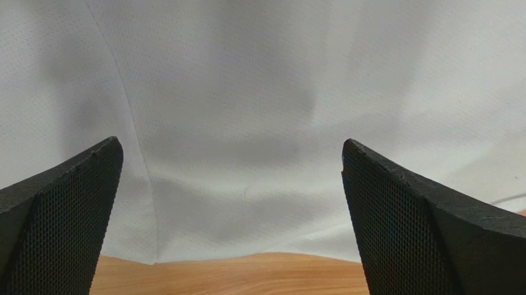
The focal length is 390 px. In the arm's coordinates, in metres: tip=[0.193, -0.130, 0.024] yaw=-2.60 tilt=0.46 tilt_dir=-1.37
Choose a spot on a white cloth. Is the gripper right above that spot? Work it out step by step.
White cloth: at (239, 25)
Spot straight below the gripper: (223, 122)
Error right in the picture ≈ 0.005 m
Error up in the picture ≈ 0.044 m
Picture right, in the arm's axes = (cos(yaw), sin(yaw)) = (cos(-2.60), sin(-2.60)) = (-0.857, -0.516)
Picture up, in the arm's axes = (-sin(yaw), cos(yaw)) = (0.516, -0.857)
Move = error right × picture right + error up × picture up = 0.005 × (-0.857, -0.516) + 0.044 × (0.516, -0.857) = (0.018, -0.040) m
Goal = tip + move = (0.193, -0.130) + (0.018, -0.040) = (0.211, -0.170) m
Length of the move = √(0.018² + (-0.040)²) = 0.044 m
Lined up (within 0.02 m)? 0.044 ≥ 0.02, so no
